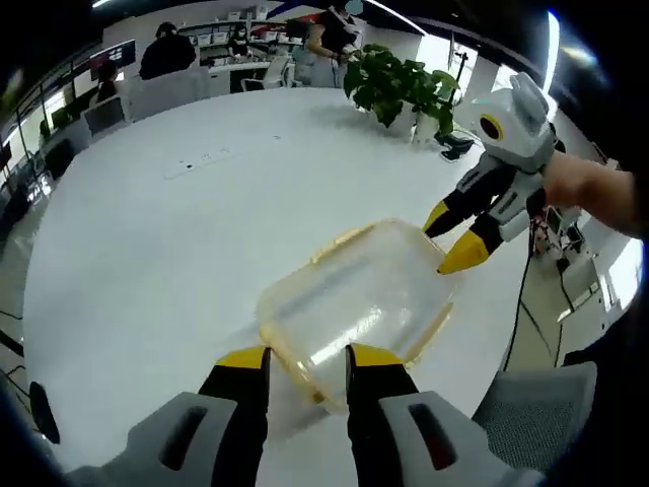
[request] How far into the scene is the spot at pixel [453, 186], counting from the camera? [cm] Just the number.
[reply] 45.3
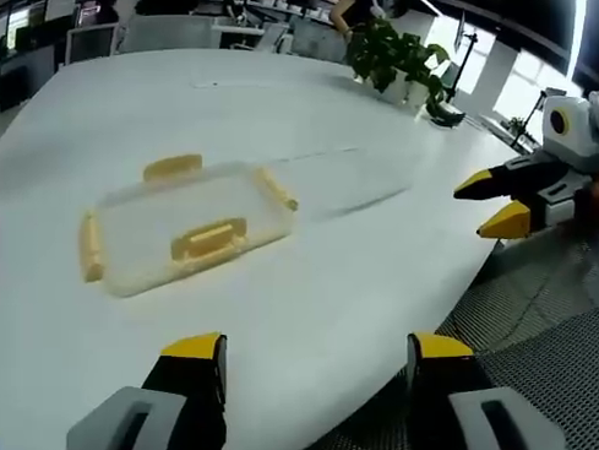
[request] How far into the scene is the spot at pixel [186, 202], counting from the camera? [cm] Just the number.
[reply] 23.0
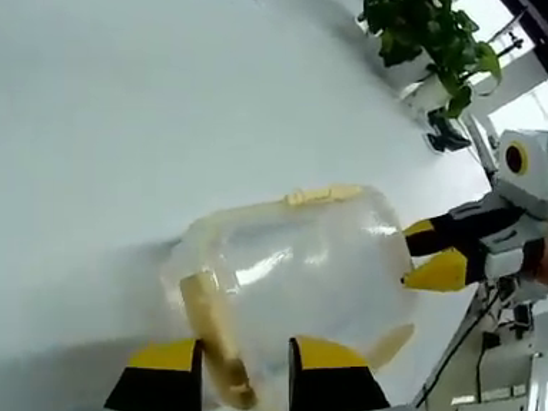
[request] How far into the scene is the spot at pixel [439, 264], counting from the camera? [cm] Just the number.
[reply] 18.5
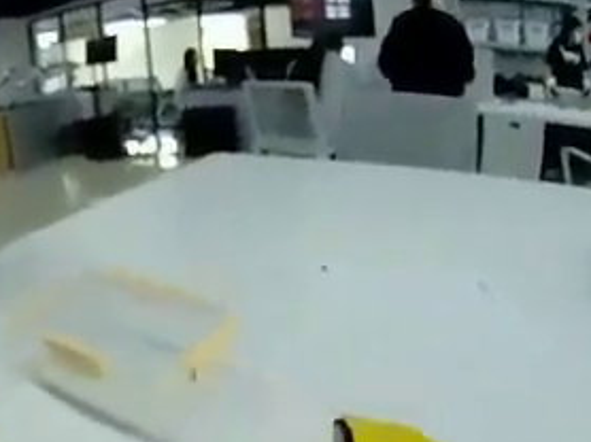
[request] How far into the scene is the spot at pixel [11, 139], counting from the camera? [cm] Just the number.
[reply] 404.5
